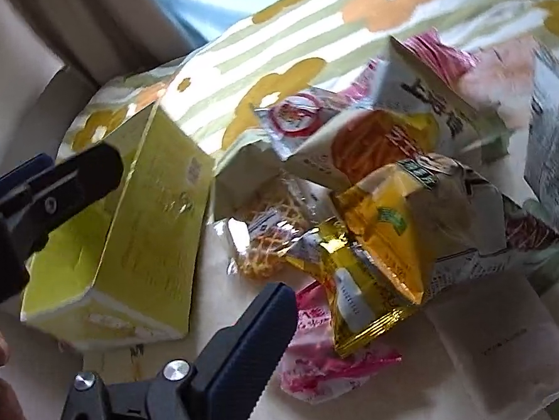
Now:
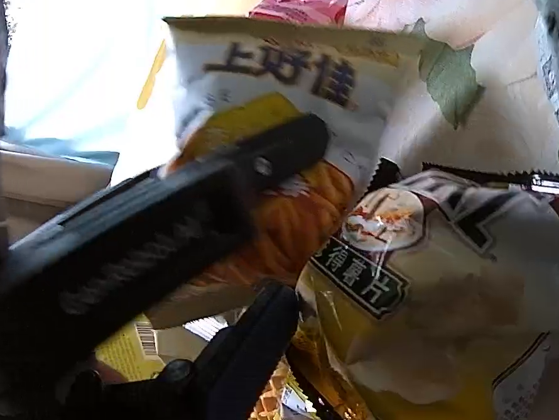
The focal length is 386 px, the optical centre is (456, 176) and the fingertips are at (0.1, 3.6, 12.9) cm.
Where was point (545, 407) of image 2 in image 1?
[447, 304]
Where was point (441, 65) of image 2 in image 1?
[494, 130]
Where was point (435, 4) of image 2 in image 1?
[510, 98]
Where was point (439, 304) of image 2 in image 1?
[442, 200]
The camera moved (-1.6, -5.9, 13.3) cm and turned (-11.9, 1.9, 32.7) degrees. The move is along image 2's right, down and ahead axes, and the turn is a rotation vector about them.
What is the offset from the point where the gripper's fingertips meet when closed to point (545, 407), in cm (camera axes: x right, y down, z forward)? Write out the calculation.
Same point in image 1: (447, 304)
Lens distortion: too large to triangulate
Depth by eye ≈ 14.9 cm
Right of the camera ≈ 4.0 cm
Down from the camera ≈ 10.4 cm
From the fingertips = (right, down, depth) - fingertips = (4.0, 10.4, 14.9) - (0.1, 3.6, 12.9) = (3.9, 6.8, 2.0) cm
Between the fingers? no
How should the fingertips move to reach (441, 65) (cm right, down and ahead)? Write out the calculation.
Same point in image 1: (494, 130)
Lens distortion: too large to triangulate
Depth by eye ≈ 20.0 cm
Right of the camera ≈ -0.8 cm
Down from the camera ≈ -5.9 cm
From the fingertips = (right, down, depth) - fingertips = (-0.8, -5.9, 20.0) - (0.1, 3.6, 12.9) = (-0.9, -9.5, 7.1) cm
Between the fingers? no
